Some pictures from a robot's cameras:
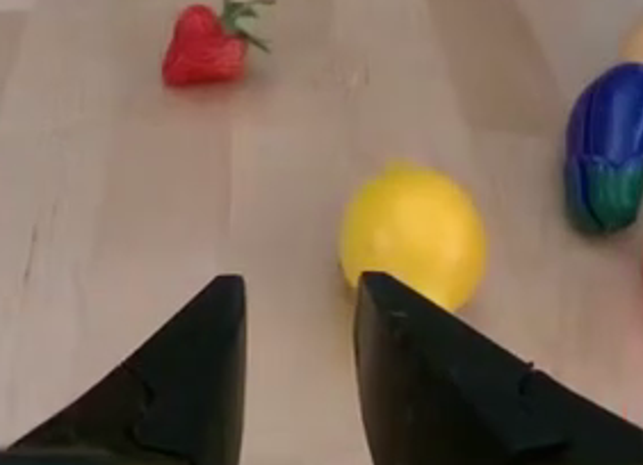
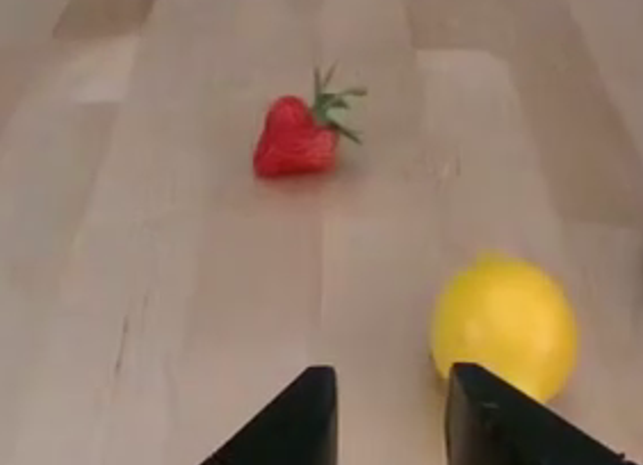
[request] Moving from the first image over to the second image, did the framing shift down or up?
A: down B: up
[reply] B
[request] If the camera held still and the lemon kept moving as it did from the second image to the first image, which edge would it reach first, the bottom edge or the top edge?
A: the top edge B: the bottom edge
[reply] A
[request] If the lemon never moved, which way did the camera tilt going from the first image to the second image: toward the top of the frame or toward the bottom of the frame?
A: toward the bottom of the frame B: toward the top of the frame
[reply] B
